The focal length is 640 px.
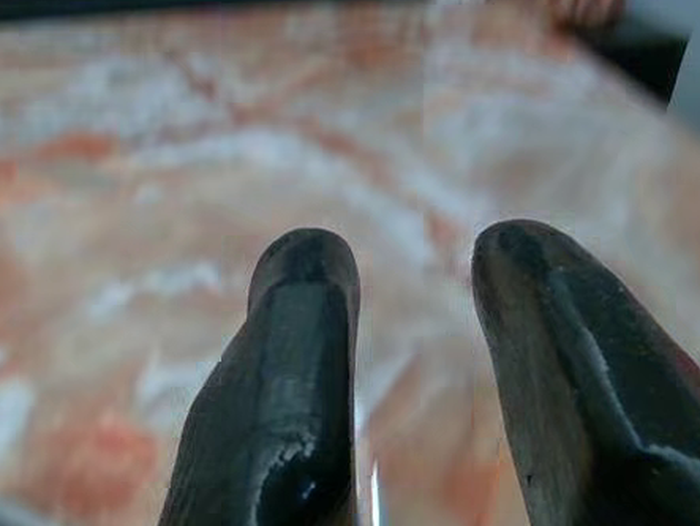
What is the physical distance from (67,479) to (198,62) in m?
0.443

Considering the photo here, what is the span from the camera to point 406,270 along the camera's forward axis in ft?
0.986

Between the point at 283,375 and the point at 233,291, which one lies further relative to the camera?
the point at 233,291

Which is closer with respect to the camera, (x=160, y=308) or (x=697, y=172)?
(x=160, y=308)

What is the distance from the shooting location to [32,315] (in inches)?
10.98

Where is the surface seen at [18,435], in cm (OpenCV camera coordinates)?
(-11.9, 6.2, 22.5)

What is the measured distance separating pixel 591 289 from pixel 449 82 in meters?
0.458

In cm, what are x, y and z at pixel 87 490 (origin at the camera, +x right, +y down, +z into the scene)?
(-8.6, 7.4, 20.5)

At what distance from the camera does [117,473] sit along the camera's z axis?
0.211 metres

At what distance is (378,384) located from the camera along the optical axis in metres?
0.241

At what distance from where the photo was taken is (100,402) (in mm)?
236

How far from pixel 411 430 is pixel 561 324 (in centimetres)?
16.2

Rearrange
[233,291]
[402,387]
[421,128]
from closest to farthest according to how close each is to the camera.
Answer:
[402,387] < [233,291] < [421,128]

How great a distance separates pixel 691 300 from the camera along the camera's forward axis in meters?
0.282

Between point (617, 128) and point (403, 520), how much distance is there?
1.076ft

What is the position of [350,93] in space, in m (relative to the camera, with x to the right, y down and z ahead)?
(-0.001, -0.130, 0.493)

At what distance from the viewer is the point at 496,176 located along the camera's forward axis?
1.231 ft

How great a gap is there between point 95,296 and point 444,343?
159 mm

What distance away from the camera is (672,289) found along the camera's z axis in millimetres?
288

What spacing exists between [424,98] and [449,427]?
31.3cm

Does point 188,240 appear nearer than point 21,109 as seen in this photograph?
Yes

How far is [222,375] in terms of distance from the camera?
0.069m

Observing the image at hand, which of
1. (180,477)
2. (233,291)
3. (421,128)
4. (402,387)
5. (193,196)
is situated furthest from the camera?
(421,128)
